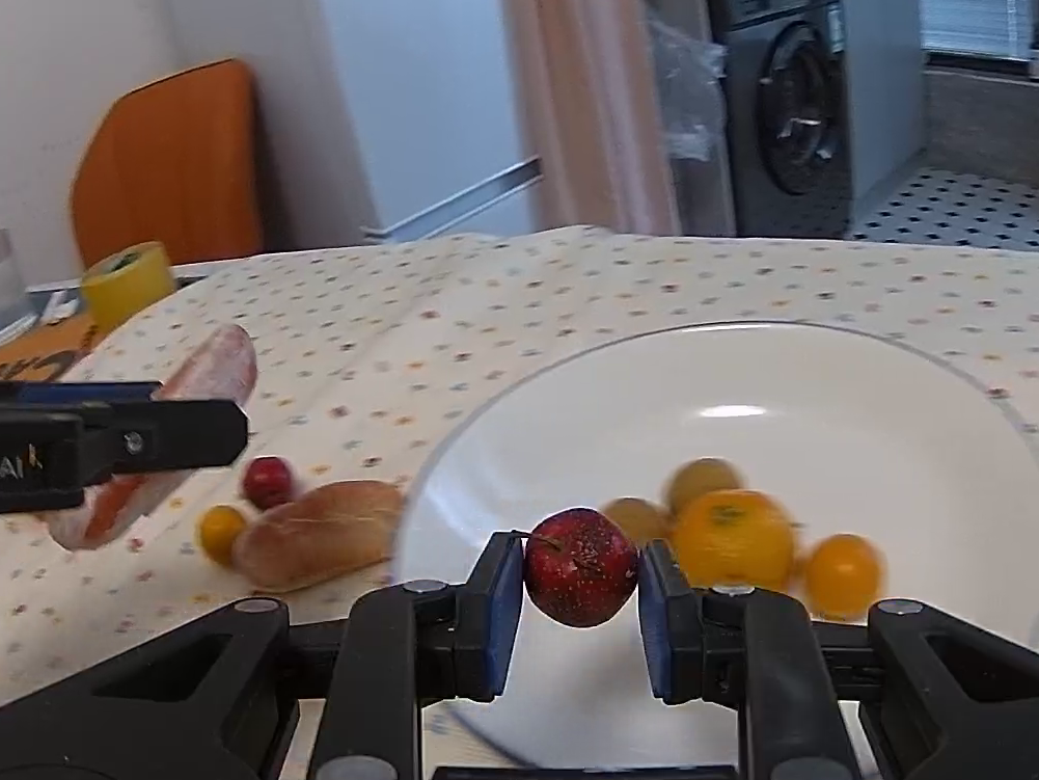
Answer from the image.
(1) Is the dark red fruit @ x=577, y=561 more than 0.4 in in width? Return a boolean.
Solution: True
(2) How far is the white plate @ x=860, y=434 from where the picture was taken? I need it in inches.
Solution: Approx. 10.8 in
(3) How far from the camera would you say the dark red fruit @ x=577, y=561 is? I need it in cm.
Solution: Approx. 13.4 cm
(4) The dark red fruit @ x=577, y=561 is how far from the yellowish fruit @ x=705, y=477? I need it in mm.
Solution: Approx. 127 mm
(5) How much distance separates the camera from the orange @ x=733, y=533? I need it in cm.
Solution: Approx. 21.8 cm
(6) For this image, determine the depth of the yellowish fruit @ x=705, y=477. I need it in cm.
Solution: Approx. 25.4 cm
